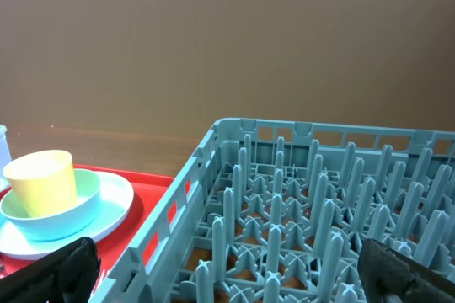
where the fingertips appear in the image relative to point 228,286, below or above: above
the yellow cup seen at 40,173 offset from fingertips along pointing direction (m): 0.211
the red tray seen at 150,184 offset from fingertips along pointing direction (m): 0.330
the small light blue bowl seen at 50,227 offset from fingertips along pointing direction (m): 0.179
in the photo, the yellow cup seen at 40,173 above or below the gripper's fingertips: above
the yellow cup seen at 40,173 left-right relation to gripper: left
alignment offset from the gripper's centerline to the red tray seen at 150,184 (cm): left: 13.5, down: 17.7
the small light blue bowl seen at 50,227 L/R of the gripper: left
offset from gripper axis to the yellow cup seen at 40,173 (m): left: 0.227, down: 0.090
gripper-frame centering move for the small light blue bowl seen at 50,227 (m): left: 0.209, down: 0.144
